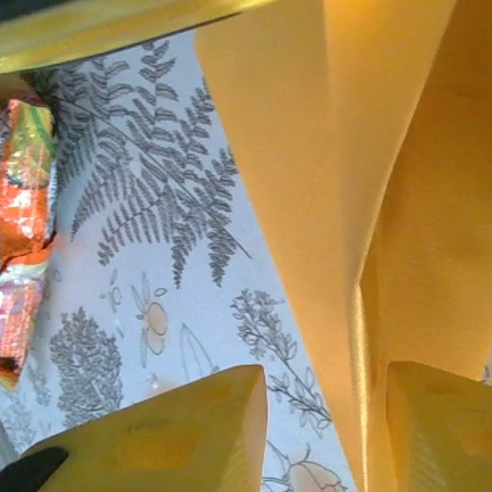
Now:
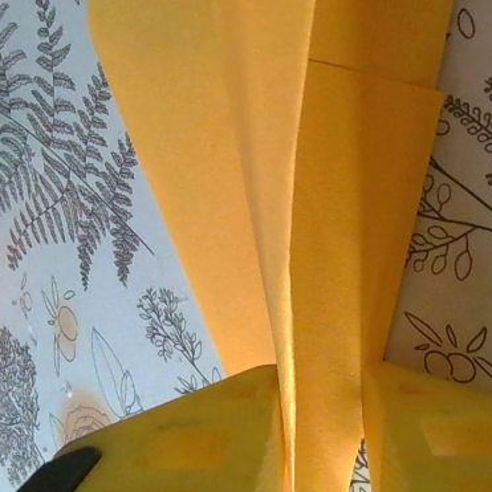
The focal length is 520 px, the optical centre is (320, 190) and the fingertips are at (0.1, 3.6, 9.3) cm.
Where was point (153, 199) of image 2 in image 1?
[251, 207]
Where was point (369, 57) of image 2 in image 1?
[489, 86]
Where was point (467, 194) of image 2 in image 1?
out of view
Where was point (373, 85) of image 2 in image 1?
[490, 112]
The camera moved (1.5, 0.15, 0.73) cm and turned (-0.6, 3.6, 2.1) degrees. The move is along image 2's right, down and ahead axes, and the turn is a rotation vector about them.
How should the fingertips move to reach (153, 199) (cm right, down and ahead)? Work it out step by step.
Same point in image 1: (251, 207)
Lens distortion: small
With the camera's turn undone = (251, 207) rotated by (0.6, -3.6, -2.1) degrees = (218, 205)
Disparity in x = 218 - 153 = 65 px
Pixels from centre = 218 - 320 = -102 px
Depth = (focal length * move right - pixels from centre * move ahead) / disparity = (520 * 1.5 - (-102) * 0.73) / 65 = (780 - (-74.46)) / 65 = 854.46 / 65 = 13.1 cm
Right of the camera = (x - centre x) * depth / focal length = (153 - 320) * 13.1 / 520 = -4.2 cm
Down from the camera = (y - centre y) * depth / focal length = (199 - 190) * 13.1 / 520 = 0.2 cm
From the fingertips = (right, down, depth) - fingertips = (-4.2, 0.2, 13.1) - (0.1, 3.6, 9.3) = (-4.3, -3.4, 3.8) cm
Would closing now pinch that exact spot? no
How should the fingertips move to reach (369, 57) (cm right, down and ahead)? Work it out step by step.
Same point in image 1: (489, 86)
Lens distortion: small
With the camera's turn undone = (489, 86) rotated by (0.6, -3.6, -2.1) degrees = (450, 77)
Disparity in x = 450 - 369 = 81 px
Pixels from centre = 450 - 320 = 130 px
Depth = (focal length * move right - pixels from centre * move ahead) / disparity = (520 * 1.5 - 130 * 0.73) / 81 = (780 - 94.9) / 81 = 685.1 / 81 = 8.5 cm
Right of the camera = (x - centre x) * depth / focal length = (369 - 320) * 8.5 / 520 = 0.8 cm
Down from the camera = (y - centre y) * depth / focal length = (57 - 190) * 8.5 / 520 = -2.2 cm
From the fingertips = (right, down, depth) - fingertips = (0.8, -2.2, 8.5) - (0.1, 3.6, 9.3) = (0.7, -5.8, -0.8) cm
Would closing now pinch that exact spot? no
